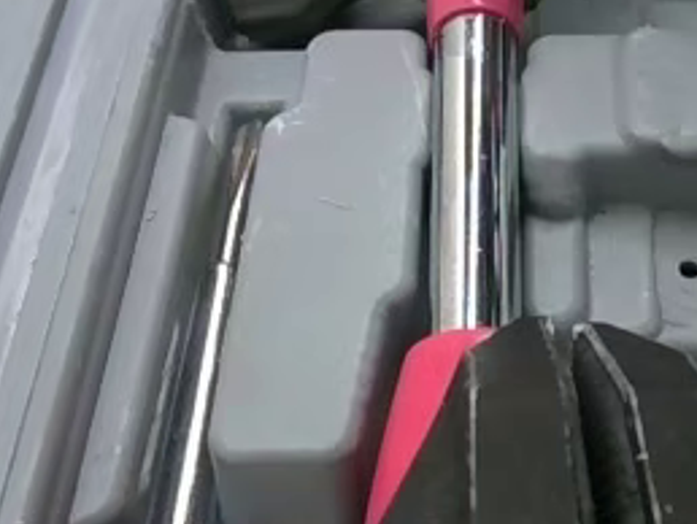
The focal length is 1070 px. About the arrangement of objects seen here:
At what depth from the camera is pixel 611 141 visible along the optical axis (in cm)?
11.9

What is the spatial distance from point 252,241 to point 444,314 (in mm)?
24

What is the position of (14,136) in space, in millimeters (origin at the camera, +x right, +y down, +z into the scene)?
(-39, -14, 135)

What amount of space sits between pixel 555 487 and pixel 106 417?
0.057m

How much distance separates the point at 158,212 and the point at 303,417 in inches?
1.33

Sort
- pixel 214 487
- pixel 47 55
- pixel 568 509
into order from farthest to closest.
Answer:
1. pixel 47 55
2. pixel 214 487
3. pixel 568 509

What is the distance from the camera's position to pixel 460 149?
0.401 feet

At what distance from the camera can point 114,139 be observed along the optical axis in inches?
5.11

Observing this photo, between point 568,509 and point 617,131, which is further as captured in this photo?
point 617,131

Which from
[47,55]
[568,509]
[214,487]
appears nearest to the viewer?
[568,509]

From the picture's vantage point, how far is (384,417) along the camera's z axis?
0.353 ft

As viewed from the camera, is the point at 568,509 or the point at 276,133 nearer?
the point at 568,509

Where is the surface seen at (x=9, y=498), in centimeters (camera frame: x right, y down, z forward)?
(-3.1, 2.2, 10.2)

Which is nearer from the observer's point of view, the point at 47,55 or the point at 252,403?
the point at 252,403

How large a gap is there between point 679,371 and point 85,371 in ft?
0.195

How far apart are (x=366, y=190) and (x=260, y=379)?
0.087 ft

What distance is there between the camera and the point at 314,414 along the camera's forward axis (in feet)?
0.347

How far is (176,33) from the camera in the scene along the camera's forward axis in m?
0.142

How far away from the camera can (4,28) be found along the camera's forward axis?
14.9 cm

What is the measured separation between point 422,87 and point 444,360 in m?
0.042

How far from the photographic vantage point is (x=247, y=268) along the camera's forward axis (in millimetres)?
119

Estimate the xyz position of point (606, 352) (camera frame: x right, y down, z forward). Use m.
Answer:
(0.023, 0.008, 0.093)

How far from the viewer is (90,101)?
0.135 metres
